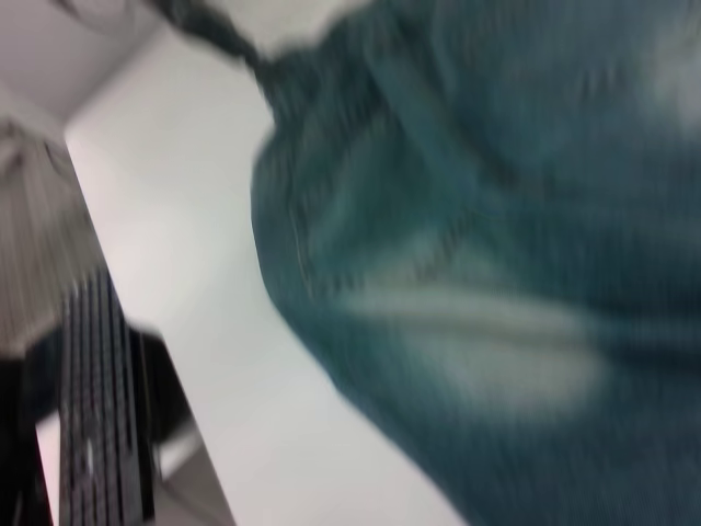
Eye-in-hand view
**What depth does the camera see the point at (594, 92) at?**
383 mm

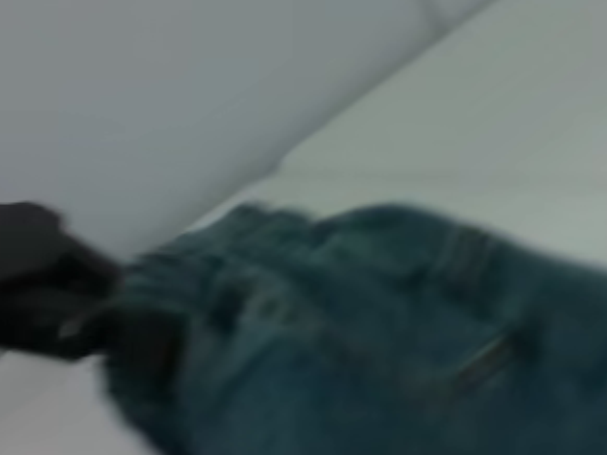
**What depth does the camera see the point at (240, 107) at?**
905 mm

